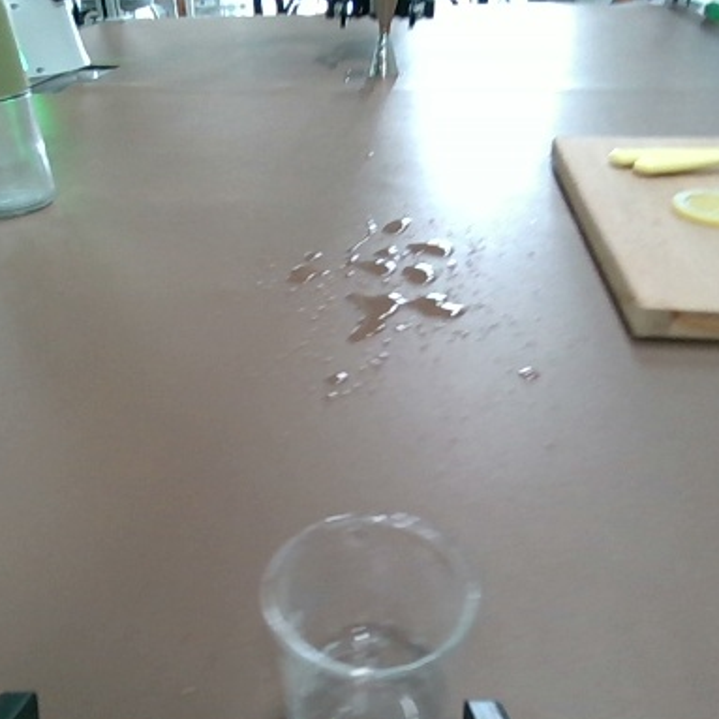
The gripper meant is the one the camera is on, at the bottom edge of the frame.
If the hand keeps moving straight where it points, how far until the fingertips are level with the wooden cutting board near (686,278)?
23.5 centimetres

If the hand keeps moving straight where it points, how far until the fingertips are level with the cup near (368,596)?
7.9 centimetres

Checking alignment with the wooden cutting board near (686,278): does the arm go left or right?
right

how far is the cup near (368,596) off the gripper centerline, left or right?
3.3 centimetres to the right

